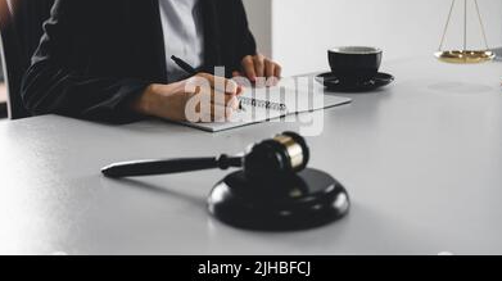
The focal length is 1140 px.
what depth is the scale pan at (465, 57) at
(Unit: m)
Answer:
About 1.88 m
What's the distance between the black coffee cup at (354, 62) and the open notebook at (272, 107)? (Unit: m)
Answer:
About 0.21 m
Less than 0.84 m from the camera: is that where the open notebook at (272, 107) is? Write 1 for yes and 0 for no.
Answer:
0
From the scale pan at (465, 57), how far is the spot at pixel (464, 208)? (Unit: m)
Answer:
About 0.69 m
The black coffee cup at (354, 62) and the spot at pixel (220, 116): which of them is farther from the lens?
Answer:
The black coffee cup at (354, 62)
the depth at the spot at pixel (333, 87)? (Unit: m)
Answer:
About 1.80 m
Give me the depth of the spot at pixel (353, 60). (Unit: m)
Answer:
About 1.79 m
